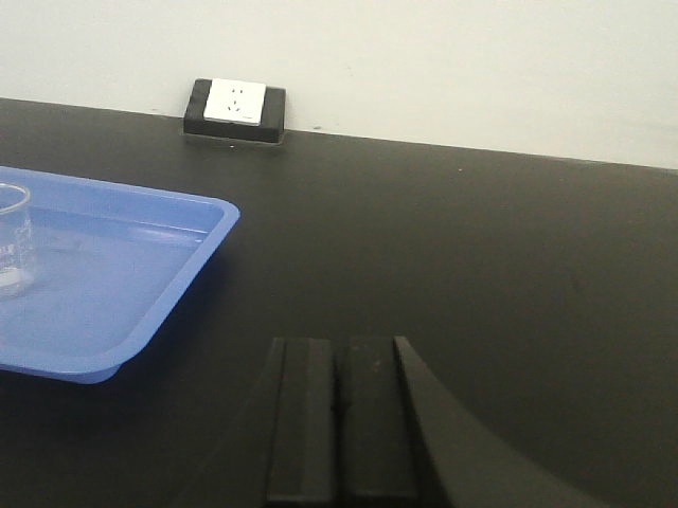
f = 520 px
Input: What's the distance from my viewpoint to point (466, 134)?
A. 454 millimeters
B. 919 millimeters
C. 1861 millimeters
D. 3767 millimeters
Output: B
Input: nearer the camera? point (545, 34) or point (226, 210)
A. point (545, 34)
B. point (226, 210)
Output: B
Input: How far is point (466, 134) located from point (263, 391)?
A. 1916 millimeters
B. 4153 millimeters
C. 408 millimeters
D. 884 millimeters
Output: D
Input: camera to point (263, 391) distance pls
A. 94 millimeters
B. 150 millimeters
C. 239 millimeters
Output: A
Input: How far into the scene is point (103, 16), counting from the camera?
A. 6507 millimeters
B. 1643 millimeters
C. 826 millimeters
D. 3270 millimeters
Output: C
